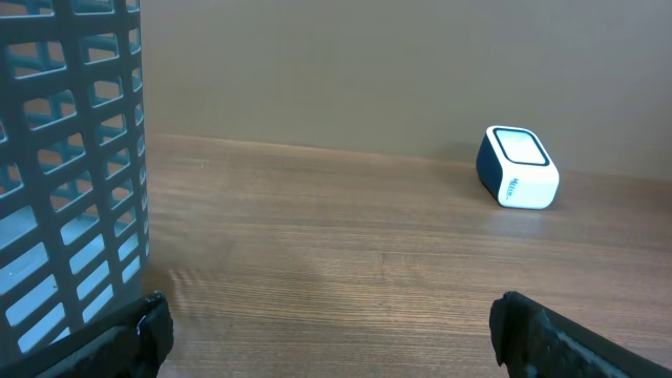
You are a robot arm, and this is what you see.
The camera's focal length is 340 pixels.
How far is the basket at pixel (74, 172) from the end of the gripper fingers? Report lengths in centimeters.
16.2

